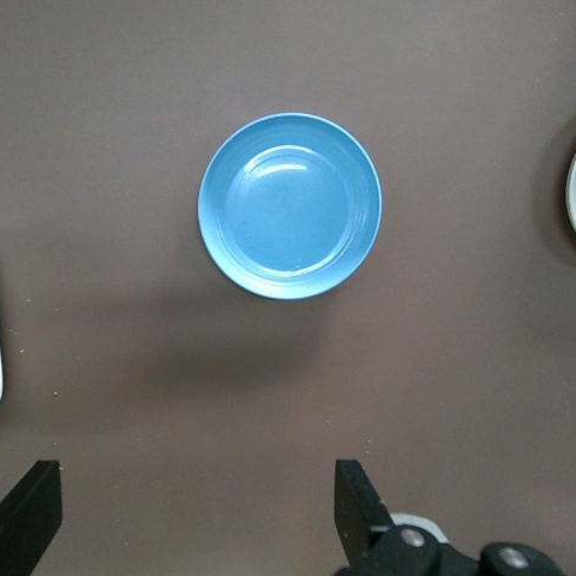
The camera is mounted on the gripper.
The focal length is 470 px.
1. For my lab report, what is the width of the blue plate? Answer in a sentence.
Side to side, the width of the blue plate is about 19.7 cm.
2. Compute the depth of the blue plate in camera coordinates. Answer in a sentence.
The camera's distance to the blue plate comes out to 51.7 cm.
